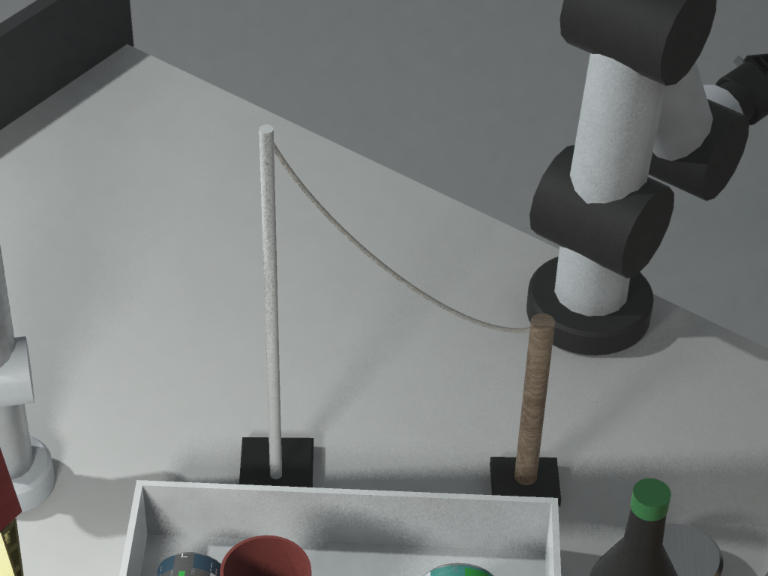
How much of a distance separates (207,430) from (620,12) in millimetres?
597

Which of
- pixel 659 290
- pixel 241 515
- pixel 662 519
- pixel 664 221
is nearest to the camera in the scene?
pixel 662 519

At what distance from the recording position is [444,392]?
1.92 metres

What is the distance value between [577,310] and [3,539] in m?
0.86

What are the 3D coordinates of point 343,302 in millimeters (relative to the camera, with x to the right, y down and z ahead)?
(-45, 16, 2023)

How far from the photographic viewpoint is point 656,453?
1867 mm

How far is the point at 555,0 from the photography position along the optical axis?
3.98 metres

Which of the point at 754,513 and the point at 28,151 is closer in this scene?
the point at 754,513

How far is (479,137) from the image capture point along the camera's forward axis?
3.62 metres

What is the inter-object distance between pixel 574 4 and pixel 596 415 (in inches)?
17.22

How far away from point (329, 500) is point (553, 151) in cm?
196.2

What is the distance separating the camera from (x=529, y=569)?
1749 millimetres

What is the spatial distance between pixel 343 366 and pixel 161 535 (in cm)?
29.6

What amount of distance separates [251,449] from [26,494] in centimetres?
22.8

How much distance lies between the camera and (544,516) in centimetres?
173.0

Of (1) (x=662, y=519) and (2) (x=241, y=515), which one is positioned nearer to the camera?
(1) (x=662, y=519)

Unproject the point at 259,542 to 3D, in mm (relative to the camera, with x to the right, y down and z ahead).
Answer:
(-112, 229, 1633)

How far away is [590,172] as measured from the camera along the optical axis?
1.85 meters

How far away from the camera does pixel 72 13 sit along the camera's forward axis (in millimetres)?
2258

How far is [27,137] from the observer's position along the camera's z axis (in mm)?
2229

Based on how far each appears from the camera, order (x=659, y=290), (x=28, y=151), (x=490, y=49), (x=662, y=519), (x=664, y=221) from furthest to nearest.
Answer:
(x=490, y=49)
(x=659, y=290)
(x=28, y=151)
(x=664, y=221)
(x=662, y=519)

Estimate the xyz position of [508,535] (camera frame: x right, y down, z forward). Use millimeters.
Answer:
(120, 238, 1751)

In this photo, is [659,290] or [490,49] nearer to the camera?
[659,290]
